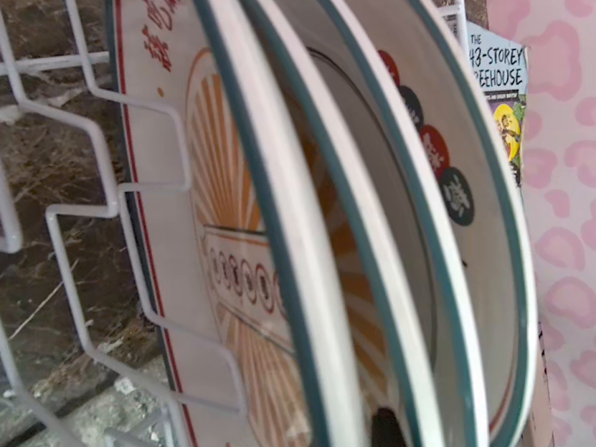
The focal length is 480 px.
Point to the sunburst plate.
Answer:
[219, 208]

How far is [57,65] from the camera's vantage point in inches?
8.19

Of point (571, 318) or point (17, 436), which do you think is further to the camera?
point (571, 318)

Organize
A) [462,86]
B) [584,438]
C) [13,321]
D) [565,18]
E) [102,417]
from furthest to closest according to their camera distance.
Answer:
[584,438] → [565,18] → [102,417] → [13,321] → [462,86]

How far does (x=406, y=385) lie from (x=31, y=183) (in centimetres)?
18.5

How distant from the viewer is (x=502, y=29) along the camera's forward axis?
22.56 inches

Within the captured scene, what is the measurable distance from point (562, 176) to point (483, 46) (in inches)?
9.62

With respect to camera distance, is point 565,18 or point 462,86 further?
point 565,18

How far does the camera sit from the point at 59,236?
216 millimetres

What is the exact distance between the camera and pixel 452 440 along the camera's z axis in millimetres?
92

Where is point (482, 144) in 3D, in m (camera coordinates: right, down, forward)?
(0.044, -0.018, 0.109)

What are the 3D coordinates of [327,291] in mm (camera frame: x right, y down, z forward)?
(4, 8, 61)

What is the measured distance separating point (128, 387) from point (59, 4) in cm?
16.3

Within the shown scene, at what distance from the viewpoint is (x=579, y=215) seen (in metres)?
0.600

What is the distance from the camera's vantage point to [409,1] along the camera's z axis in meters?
0.117

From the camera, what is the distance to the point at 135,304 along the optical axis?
244 millimetres

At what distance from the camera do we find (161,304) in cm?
21.1
